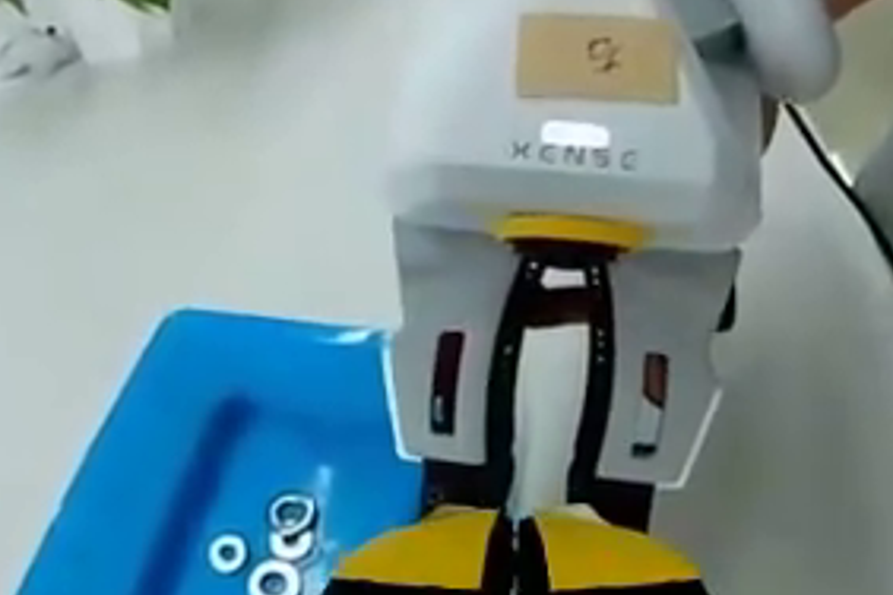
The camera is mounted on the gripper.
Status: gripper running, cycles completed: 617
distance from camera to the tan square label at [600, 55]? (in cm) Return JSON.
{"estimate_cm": 10.7}

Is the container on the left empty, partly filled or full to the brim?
Partly filled

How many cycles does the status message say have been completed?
The status message says 617 cycles have been completed.

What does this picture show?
A grey and white gripper with yellow-tipped jaws is held over a pale surface beside a blue container with a few metallic rings in it.

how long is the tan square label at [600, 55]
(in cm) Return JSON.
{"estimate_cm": 2.7}

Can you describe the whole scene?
A grey and white gripper marked XENSE, with a tan label on top and yellow-and-black fingertips, fills the middle and right of the view. To its left, a blue container on a pale surface holds a few small ring-shaped metallic pieces. A dark cable runs along the right side, and something white and green is blurry in the top left corner.

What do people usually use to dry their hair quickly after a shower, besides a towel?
A hair dryer

